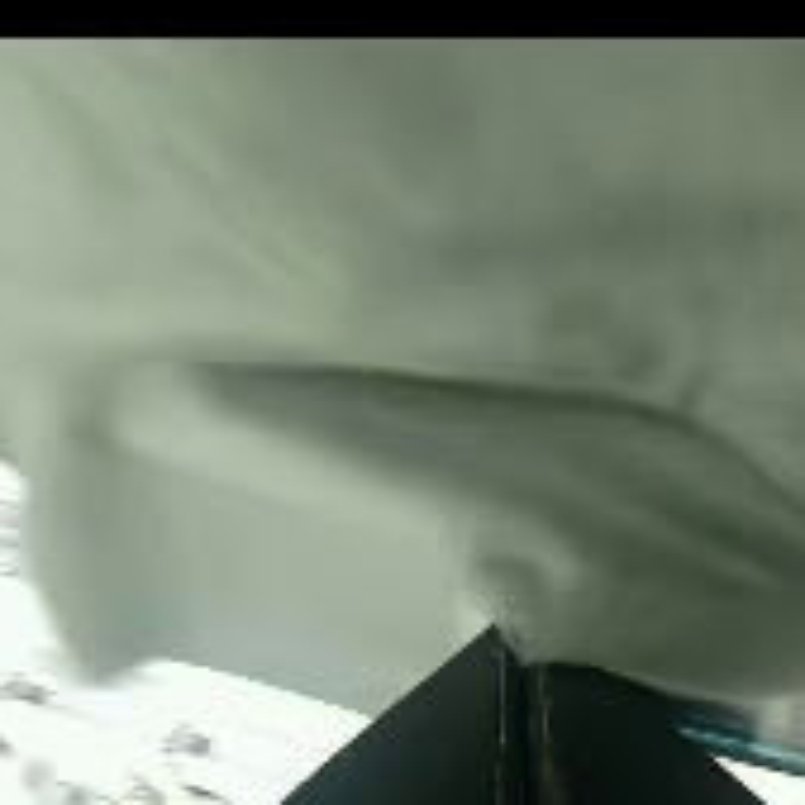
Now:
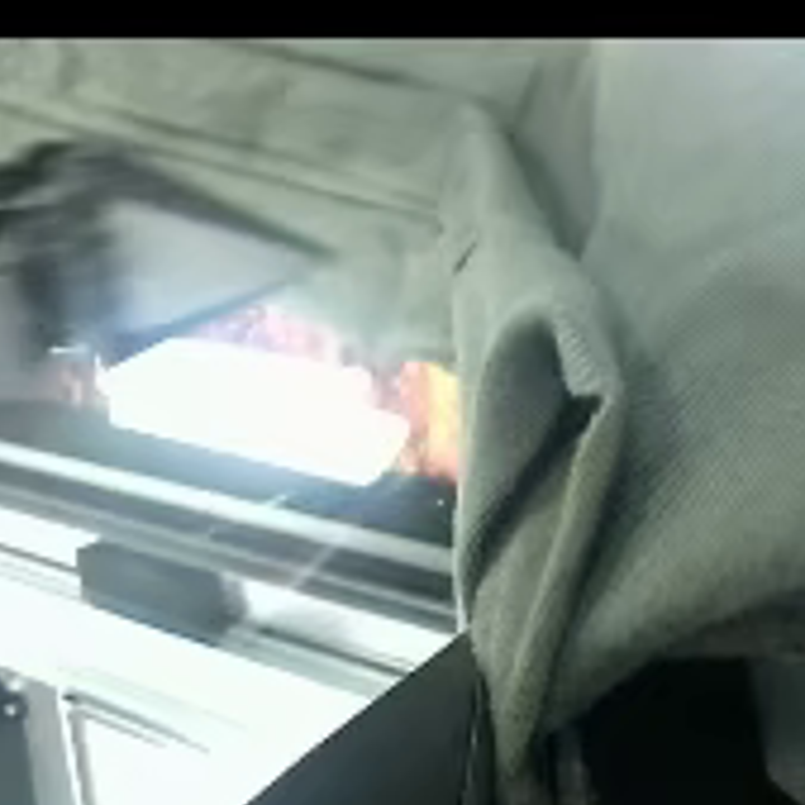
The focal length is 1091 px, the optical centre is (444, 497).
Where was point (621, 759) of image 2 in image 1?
on the gripper
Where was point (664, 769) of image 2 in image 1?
on the gripper
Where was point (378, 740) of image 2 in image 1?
on the gripper
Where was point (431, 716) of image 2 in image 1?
on the gripper
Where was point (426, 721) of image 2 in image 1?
on the gripper
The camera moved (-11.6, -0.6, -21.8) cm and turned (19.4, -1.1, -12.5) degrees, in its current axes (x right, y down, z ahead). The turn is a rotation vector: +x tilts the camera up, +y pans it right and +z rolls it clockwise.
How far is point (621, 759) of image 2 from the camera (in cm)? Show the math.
In image 1: it moves with the camera, so can't triangulate
Depth ~ 11.9 cm
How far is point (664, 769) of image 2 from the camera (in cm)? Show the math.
In image 1: it moves with the camera, so can't triangulate
Depth ~ 11.4 cm
